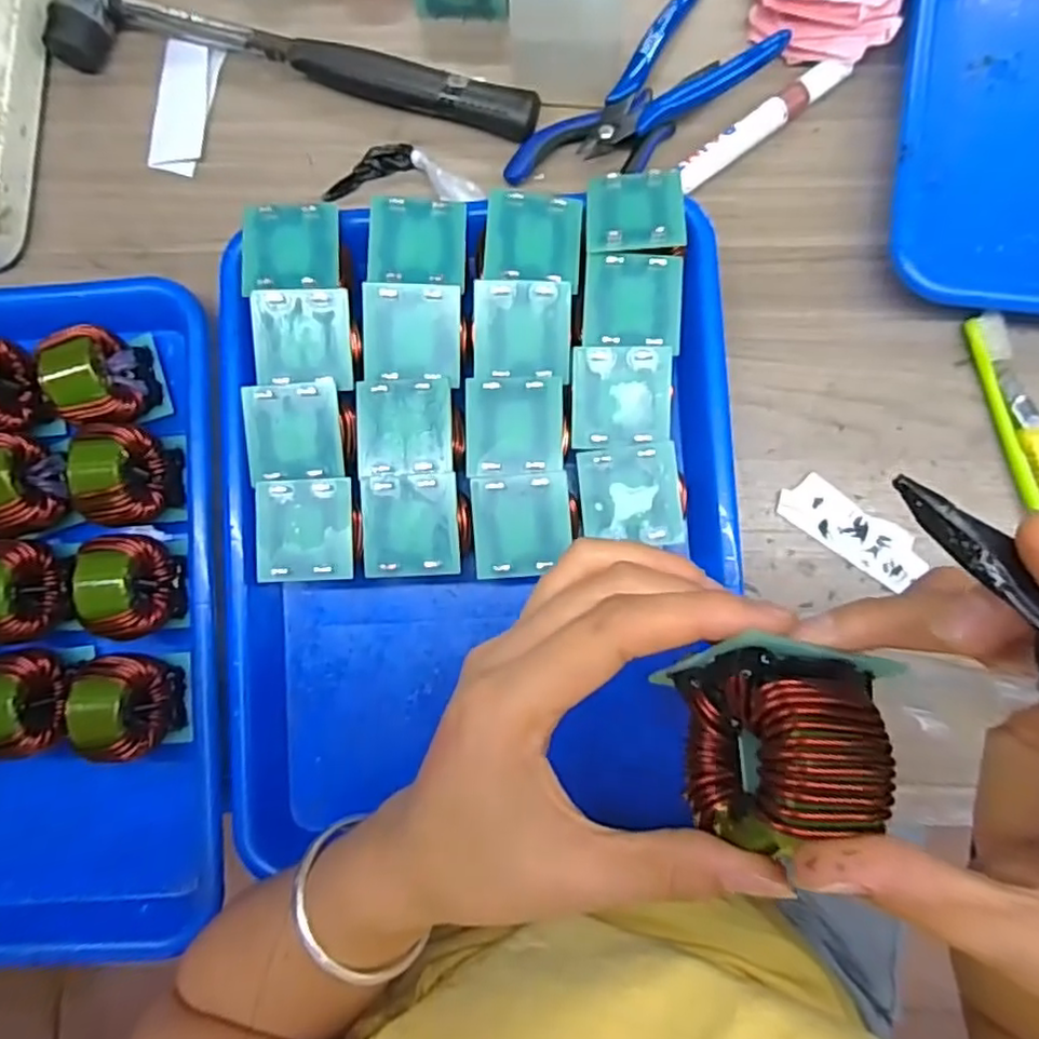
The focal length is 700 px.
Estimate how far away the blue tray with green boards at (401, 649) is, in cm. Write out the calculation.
Edges: (685, 204), (685, 822)
Physical span ≈ 30.0 cm
Span in pixels = 822 - 204 = 618 px
Distance from the camera = focal length * physical span / span in pixels = 700 * 30.0 / 618 = 34.0 cm
